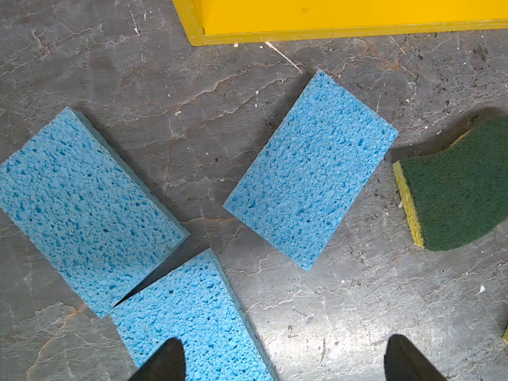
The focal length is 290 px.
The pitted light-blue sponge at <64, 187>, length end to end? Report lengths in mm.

Around 119 millimeters long.

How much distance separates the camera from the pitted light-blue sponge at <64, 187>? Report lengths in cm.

It's about 19.6 centimeters away.

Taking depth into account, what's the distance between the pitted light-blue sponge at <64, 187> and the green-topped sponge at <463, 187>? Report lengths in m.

Best guess: 0.283 meters.

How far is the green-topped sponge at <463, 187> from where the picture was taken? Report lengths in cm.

Somewhere near 20.9 centimeters.

